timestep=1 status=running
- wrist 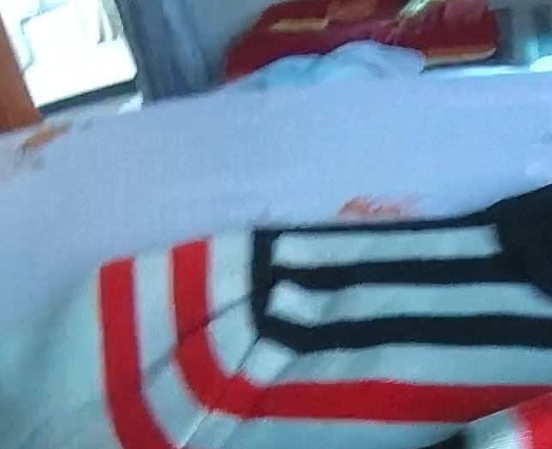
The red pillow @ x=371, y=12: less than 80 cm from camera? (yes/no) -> no
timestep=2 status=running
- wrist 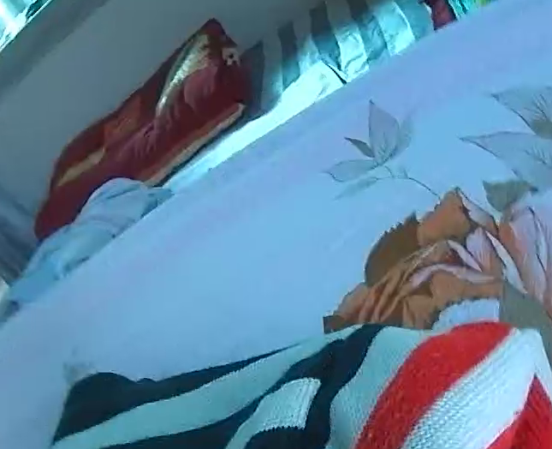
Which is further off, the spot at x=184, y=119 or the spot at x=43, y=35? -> the spot at x=43, y=35
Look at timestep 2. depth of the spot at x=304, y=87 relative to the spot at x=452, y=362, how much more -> Close to 116.6 cm.
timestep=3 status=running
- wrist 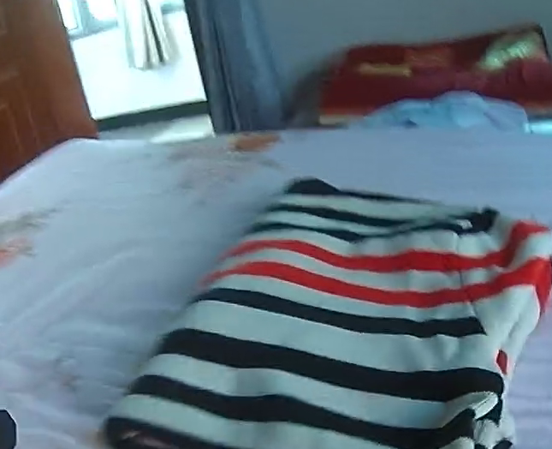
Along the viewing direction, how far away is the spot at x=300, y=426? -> Its depth is about 29.9 cm.
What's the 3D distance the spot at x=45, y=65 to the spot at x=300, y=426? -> Approximately 259.1 cm.
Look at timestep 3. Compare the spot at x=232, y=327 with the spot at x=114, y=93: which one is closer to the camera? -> The spot at x=232, y=327, by the look of it.
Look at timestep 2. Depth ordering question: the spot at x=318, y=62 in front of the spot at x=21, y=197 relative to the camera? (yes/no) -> yes
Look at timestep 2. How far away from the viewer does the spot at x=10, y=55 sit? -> Roughly 186.1 cm.
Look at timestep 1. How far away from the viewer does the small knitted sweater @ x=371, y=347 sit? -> It's about 25.9 cm away.
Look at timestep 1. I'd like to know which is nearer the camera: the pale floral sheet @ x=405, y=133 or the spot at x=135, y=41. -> The pale floral sheet @ x=405, y=133 is in front.
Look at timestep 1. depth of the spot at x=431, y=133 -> The camera is 41.3 cm from the spot at x=431, y=133.
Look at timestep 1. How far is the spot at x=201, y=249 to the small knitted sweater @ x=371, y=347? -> 11.5 cm
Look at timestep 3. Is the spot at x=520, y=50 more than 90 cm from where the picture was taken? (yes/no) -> yes
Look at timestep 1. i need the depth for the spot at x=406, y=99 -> Approximately 47.0 cm.
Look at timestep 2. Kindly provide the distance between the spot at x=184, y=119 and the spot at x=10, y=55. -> ~86.0 cm
